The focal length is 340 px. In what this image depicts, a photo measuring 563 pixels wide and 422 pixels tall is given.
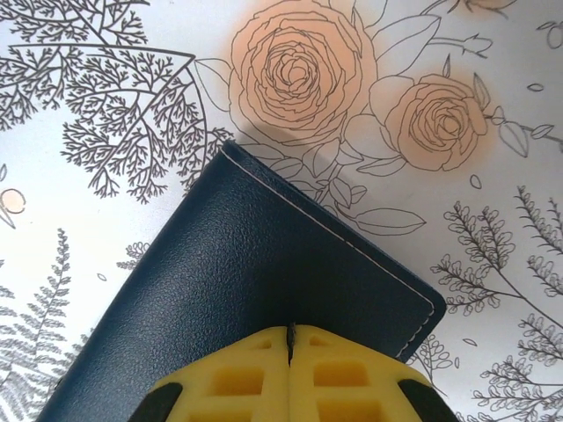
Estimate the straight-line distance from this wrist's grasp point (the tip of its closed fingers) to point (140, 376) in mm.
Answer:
44

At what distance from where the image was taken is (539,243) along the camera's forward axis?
10.2 centimetres

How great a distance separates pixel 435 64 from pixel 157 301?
99 millimetres

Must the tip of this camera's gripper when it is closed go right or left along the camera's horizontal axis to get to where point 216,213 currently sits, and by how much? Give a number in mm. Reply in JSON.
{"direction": "left", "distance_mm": 18}

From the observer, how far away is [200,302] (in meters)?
0.09

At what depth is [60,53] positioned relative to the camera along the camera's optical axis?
9.3 cm

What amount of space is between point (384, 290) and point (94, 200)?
0.283 ft

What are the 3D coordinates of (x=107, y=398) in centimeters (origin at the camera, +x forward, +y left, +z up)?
(9.8, 5.1, -5.4)

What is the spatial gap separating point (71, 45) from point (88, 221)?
0.05 meters

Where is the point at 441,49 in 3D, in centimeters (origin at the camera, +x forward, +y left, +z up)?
(9.3, -4.3, 4.4)

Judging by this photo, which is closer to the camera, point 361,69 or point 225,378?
point 225,378

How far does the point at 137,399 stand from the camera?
0.10 metres

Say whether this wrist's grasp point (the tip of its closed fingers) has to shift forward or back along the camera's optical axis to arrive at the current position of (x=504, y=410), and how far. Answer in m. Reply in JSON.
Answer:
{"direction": "forward", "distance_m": 0.019}

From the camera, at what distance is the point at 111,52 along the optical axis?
0.305 ft

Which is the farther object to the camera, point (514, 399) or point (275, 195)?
point (514, 399)

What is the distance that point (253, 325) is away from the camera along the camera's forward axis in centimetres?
9.3

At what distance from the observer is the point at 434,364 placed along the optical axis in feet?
0.36

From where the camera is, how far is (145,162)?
0.322ft

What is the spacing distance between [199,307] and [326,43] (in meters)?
0.08

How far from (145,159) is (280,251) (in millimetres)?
47

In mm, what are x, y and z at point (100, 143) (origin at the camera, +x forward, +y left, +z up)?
(97, 52, 19)

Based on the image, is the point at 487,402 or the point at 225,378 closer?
the point at 225,378

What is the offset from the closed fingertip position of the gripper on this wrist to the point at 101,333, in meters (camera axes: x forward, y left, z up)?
(0.002, 0.052, 0.001)

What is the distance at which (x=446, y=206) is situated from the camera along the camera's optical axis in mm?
101

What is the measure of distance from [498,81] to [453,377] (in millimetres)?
92
